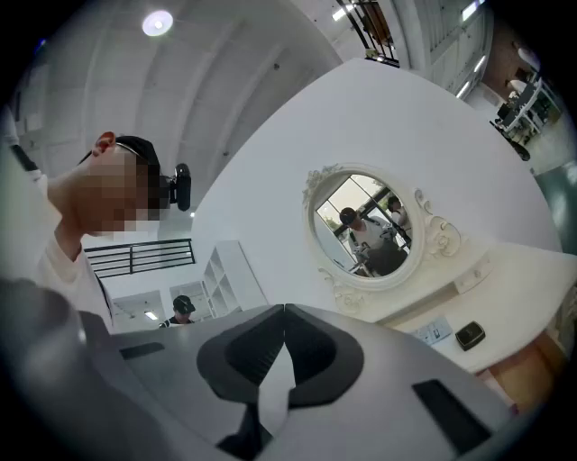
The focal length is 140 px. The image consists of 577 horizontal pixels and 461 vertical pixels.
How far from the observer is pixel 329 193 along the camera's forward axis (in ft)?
2.351

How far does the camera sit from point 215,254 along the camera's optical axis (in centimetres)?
118.6

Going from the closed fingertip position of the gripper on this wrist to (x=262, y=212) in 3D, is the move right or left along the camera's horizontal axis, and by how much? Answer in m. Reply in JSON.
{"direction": "left", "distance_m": 0.176}

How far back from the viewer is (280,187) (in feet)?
2.967

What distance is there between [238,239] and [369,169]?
47.79 inches

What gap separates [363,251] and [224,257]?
1.076m

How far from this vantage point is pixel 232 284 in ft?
3.366

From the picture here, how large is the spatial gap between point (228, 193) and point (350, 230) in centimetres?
133.0

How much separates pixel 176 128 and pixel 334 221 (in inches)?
162.08

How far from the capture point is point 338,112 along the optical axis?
58.2 cm

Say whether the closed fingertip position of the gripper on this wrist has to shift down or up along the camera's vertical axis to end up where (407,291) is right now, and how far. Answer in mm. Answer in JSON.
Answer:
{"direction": "down", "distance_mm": 194}

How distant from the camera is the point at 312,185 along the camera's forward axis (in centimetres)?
72.0

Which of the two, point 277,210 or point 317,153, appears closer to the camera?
point 317,153

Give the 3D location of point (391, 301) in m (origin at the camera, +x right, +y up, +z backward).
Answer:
(0.484, -0.304, -0.497)

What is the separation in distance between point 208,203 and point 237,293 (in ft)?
4.982

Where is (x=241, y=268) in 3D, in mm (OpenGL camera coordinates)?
(-403, -302, -1168)

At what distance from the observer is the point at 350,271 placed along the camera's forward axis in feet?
2.191

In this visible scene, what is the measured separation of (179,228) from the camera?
2.831 metres

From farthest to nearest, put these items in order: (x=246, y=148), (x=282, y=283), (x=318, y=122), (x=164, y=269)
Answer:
(x=164, y=269), (x=246, y=148), (x=282, y=283), (x=318, y=122)

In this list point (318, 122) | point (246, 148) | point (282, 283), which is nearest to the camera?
point (318, 122)

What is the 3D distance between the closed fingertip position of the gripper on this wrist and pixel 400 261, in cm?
66.6

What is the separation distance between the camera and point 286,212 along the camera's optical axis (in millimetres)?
888

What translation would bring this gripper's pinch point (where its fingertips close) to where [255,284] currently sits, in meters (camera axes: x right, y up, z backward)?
(-0.262, -0.387, -1.040)

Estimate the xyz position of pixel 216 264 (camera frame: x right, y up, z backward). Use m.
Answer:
(-0.672, -0.283, -1.224)

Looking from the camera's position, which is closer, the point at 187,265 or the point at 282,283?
the point at 282,283

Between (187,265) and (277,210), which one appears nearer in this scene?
(277,210)

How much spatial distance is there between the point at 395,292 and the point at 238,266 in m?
1.138
